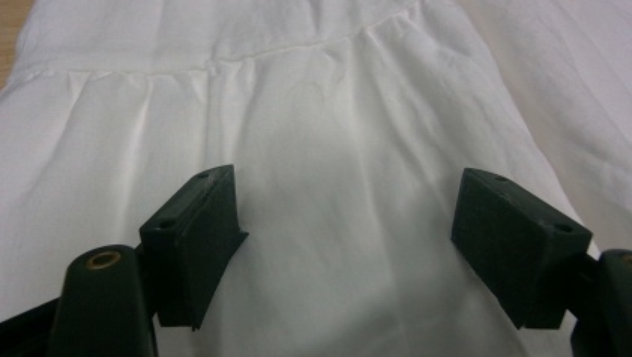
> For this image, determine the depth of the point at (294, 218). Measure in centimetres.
Estimated at 13.6 centimetres.
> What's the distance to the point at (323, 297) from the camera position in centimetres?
10.7 centimetres from the camera.
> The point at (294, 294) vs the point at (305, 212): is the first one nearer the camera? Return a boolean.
true
